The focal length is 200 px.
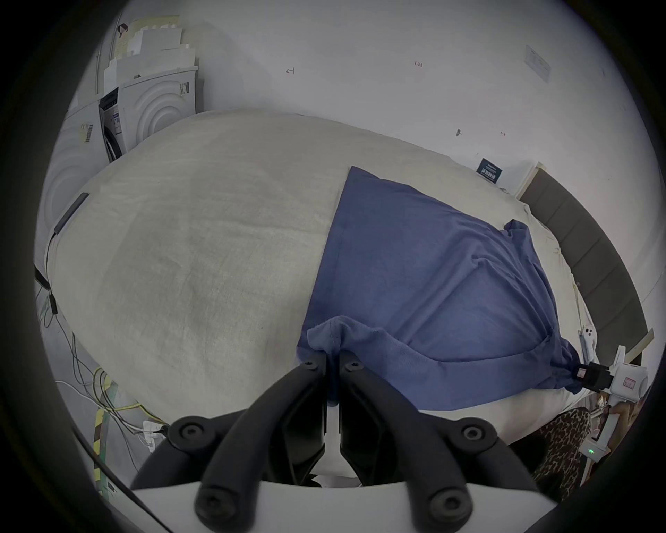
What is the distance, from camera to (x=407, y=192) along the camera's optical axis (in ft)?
1.311

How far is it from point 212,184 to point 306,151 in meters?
0.252

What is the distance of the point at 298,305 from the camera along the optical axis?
20.1 centimetres

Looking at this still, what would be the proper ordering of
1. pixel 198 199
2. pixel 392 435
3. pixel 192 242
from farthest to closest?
pixel 198 199 → pixel 192 242 → pixel 392 435

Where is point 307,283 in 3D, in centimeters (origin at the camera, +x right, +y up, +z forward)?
(-2.9, -1.9, 22.0)

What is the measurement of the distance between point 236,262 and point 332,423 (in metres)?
0.200

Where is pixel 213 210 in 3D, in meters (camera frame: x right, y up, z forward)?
(-0.188, 0.089, 0.263)

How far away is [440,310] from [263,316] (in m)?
0.217

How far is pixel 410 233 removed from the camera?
0.313 meters

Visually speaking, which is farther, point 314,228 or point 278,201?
point 278,201

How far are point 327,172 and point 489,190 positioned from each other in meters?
0.838

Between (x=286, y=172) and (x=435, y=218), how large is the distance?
0.318m

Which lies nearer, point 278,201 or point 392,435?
point 392,435

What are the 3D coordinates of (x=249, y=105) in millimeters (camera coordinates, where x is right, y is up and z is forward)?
(-514, 987, 858)

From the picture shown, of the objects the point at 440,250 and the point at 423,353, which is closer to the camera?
the point at 423,353

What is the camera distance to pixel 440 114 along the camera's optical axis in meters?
0.747

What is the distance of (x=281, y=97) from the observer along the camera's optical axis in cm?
81.8

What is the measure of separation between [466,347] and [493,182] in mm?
1312

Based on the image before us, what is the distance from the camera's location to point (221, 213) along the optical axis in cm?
26.1

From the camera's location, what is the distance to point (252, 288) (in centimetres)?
20.2

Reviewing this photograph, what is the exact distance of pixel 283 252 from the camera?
239 mm

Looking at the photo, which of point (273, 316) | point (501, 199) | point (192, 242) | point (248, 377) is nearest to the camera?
point (248, 377)

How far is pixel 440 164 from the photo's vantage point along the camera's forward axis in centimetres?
69.6
